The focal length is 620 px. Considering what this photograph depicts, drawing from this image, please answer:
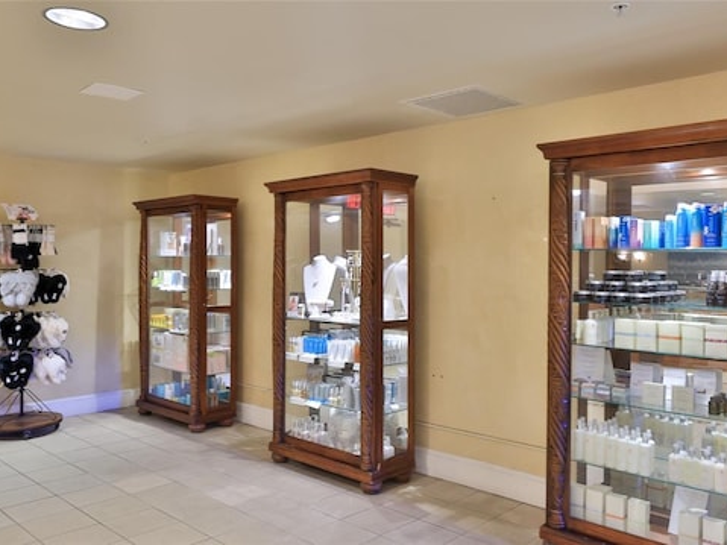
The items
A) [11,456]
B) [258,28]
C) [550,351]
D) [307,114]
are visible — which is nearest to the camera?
[258,28]

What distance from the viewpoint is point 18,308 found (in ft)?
20.9

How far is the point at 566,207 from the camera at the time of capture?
323cm

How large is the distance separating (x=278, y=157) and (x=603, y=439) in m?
3.96

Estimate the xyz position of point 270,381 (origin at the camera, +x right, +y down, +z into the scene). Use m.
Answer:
(-0.88, 1.05, 6.05)

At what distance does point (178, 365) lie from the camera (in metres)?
6.38

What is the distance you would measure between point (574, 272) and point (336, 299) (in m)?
2.07

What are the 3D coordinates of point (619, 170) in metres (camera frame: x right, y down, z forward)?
(1.32, -0.52, 3.13)

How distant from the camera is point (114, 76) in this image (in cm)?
358

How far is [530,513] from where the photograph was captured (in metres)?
3.90

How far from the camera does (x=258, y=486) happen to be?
4504mm

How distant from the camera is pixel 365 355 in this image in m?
4.37

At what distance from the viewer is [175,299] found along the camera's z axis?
6.54 meters

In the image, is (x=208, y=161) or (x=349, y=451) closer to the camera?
(x=349, y=451)

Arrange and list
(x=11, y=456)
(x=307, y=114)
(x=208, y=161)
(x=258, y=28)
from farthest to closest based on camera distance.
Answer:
(x=208, y=161) → (x=11, y=456) → (x=307, y=114) → (x=258, y=28)

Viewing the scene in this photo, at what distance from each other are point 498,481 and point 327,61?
2.93 m

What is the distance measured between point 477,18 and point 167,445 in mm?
4520

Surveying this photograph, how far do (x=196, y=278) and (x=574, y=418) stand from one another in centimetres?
390

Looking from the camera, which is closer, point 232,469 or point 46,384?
point 232,469

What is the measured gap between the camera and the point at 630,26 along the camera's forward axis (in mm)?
2629

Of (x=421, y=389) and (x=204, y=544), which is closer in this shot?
(x=204, y=544)

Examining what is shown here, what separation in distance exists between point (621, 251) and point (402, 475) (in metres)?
2.31

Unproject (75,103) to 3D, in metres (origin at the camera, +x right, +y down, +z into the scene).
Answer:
(-1.88, -1.10, 4.22)
